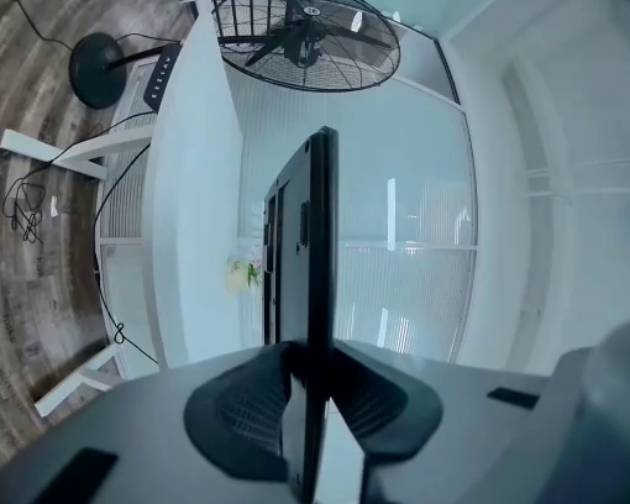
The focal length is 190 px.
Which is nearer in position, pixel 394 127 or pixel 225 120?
pixel 225 120

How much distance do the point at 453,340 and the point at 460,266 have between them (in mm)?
546

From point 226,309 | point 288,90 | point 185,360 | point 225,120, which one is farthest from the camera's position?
point 288,90

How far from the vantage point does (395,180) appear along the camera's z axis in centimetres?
89.1

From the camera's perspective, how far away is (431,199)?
94.6 centimetres

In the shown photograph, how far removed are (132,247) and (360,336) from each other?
1193mm

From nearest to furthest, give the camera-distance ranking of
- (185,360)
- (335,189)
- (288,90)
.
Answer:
(335,189), (185,360), (288,90)

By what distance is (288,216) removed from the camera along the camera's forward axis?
0.113m

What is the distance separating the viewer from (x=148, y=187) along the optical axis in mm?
168

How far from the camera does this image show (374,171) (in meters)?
0.863

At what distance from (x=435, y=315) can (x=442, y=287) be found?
183 mm

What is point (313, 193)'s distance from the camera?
87 millimetres

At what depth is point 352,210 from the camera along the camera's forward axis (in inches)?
33.70

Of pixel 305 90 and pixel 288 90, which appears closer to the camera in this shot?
pixel 305 90

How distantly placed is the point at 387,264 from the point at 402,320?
0.346 meters

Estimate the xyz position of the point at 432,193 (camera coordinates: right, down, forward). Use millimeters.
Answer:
(679, -334, 945)

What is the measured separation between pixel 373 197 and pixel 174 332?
907mm

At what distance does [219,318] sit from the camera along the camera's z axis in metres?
0.481

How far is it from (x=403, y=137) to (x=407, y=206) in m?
0.395

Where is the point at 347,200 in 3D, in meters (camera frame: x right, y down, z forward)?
(0.155, -0.241, 0.847)

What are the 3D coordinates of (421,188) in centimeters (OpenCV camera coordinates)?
(59.6, -35.1, 92.7)

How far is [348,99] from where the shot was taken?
807 millimetres
